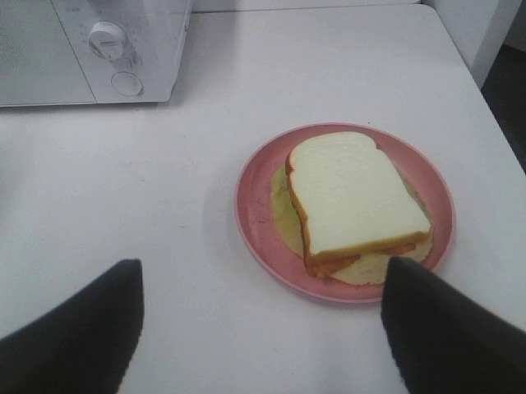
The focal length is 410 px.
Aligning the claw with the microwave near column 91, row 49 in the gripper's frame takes 7.2 inches left and 1.8 inches up.
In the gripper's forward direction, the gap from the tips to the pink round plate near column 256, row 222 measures 10.6 inches.
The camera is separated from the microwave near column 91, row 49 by 18.1 inches.
